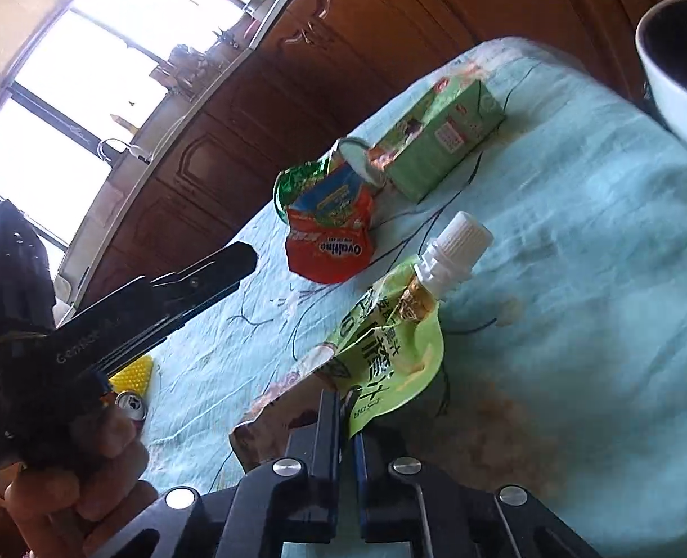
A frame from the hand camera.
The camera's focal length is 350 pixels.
spatial distance pixel x=625, y=234 to the green spouted pouch at x=384, y=351: 98 millimeters.
which nearer pixel x=128, y=83 vs pixel x=506, y=152: Pixel x=506, y=152.
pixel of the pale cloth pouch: Pale cloth pouch not found.
